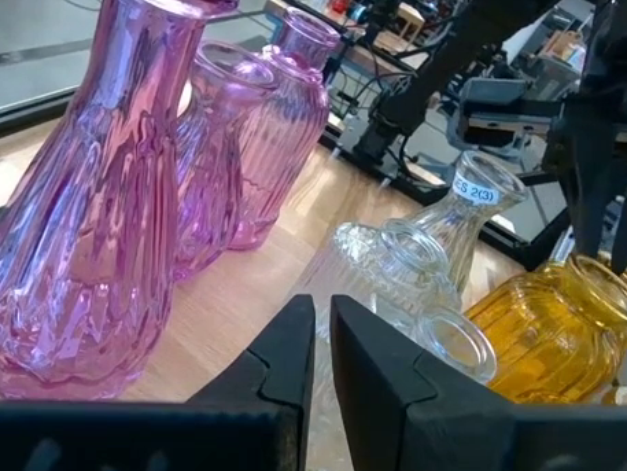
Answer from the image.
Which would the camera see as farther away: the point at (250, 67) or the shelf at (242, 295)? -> Farther: the shelf at (242, 295)
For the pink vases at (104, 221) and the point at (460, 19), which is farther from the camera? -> The point at (460, 19), by depth.
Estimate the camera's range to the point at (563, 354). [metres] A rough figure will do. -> 0.18 m from the camera.
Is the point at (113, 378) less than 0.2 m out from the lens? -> Yes
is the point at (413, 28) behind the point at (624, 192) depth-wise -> Yes
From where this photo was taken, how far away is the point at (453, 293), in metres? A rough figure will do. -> Its depth is about 0.19 m.
